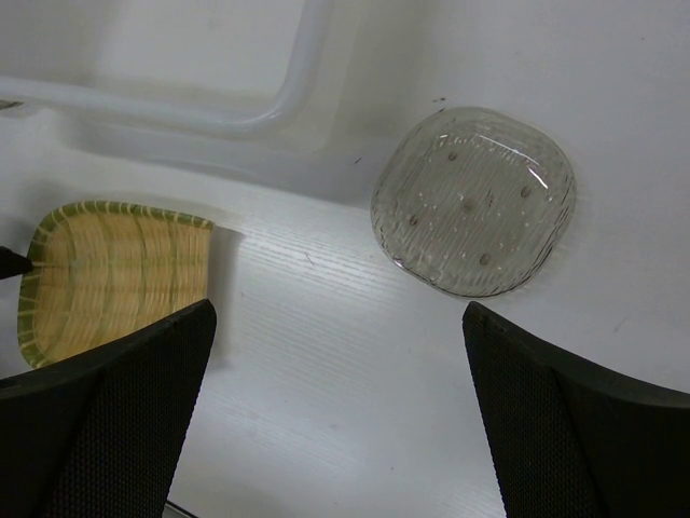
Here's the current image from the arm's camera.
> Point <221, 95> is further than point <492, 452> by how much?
30.5 cm
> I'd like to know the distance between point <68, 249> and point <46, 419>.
43.8 cm
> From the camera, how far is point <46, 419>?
6.9 cm
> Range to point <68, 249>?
43.1 cm
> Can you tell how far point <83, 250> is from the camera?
43.0 cm
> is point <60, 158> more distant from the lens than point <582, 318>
yes
